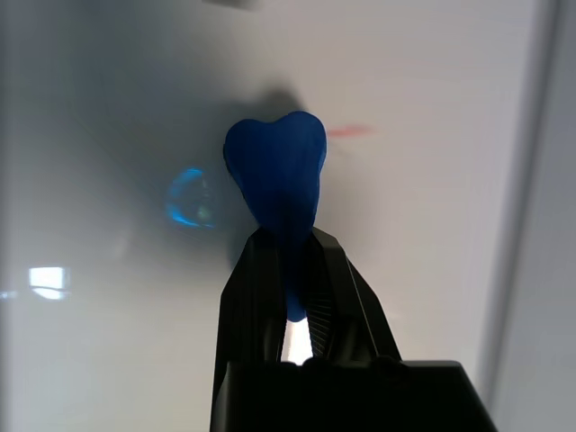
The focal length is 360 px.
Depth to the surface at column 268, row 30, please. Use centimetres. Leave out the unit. 13.9
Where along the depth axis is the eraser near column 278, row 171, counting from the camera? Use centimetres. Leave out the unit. 12.5
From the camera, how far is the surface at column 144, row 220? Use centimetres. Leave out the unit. 14.6
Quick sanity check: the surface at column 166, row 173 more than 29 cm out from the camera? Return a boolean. False
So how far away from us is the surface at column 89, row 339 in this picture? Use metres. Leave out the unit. 0.153
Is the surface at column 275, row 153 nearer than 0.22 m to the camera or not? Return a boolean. True
